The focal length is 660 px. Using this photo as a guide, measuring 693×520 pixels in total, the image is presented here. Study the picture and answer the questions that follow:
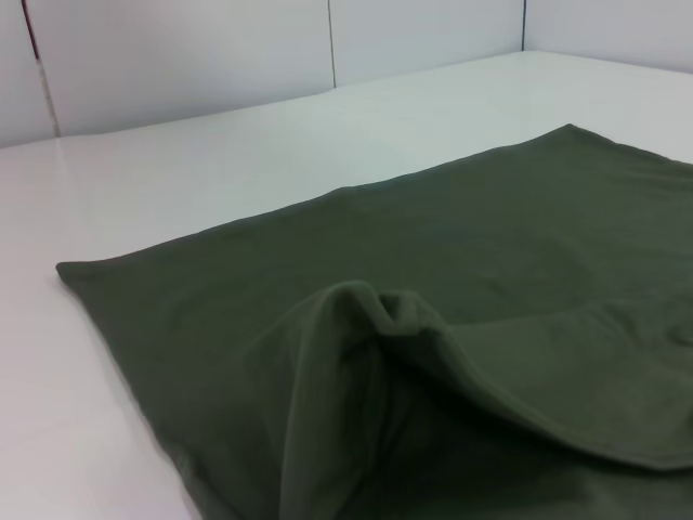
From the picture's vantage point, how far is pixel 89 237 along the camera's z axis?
545 mm

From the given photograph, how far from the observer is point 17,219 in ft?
1.95

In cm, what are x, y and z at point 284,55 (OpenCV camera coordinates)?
(-7.7, -29.3, 92.8)

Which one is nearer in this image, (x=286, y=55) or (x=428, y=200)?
(x=428, y=200)

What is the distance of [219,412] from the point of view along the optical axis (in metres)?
0.33

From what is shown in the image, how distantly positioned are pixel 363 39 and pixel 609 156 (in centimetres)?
47.6

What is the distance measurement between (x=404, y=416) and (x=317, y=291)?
140 millimetres

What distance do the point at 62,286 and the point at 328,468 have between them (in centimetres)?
27.8

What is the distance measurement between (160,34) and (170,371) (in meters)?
0.61

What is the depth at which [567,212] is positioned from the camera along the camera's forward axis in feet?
1.71

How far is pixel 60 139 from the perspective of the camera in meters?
0.82

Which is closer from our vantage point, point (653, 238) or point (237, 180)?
point (653, 238)

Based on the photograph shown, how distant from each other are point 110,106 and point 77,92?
0.04 meters

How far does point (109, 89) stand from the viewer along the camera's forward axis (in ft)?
2.74

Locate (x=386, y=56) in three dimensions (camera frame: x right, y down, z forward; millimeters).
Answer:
(71, -317, 1007)

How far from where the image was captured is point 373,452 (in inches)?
11.58

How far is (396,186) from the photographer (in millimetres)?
596

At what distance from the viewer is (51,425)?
13.11 inches

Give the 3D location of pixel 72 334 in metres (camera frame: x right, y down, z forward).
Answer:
(-0.165, 0.043, 0.411)

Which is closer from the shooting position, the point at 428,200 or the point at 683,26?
the point at 428,200

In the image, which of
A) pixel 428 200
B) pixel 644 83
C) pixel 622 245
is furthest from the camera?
pixel 644 83

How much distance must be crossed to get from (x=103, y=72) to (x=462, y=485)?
0.73 metres

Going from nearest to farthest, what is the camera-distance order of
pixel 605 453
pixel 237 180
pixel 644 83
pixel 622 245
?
pixel 605 453
pixel 622 245
pixel 237 180
pixel 644 83
